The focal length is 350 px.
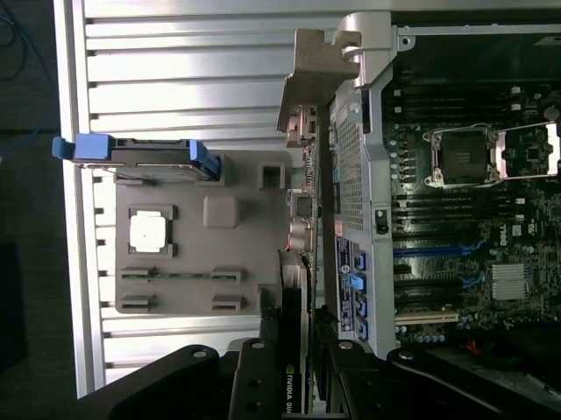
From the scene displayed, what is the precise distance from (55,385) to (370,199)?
154.7 centimetres

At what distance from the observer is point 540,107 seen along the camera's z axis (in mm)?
432

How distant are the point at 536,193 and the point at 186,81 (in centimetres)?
46.8

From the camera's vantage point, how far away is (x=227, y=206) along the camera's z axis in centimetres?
29.5

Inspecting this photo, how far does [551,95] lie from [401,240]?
266 millimetres

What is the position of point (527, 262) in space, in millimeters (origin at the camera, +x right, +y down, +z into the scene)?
(316, 62, 436)

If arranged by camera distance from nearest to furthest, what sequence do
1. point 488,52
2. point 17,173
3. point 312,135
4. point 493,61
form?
point 312,135
point 488,52
point 493,61
point 17,173

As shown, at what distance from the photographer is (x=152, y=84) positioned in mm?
437

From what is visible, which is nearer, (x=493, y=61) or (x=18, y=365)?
(x=493, y=61)

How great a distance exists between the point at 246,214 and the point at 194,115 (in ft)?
0.470

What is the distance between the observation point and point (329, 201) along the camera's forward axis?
430 millimetres

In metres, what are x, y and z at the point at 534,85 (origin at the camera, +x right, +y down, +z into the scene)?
(0.321, -0.163, 0.430)

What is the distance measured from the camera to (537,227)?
43.6cm

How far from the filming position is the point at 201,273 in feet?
1.433

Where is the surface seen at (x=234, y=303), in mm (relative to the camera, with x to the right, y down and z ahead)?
(-55, 108, 415)

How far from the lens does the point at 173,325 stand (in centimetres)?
44.4

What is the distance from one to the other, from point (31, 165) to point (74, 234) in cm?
113.0

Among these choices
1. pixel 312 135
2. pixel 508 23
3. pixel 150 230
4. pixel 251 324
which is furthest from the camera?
pixel 251 324

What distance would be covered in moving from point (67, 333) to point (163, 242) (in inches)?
47.08

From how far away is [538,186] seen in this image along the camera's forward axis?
0.435 m

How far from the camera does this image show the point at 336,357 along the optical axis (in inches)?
3.96

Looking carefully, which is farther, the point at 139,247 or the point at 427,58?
the point at 139,247
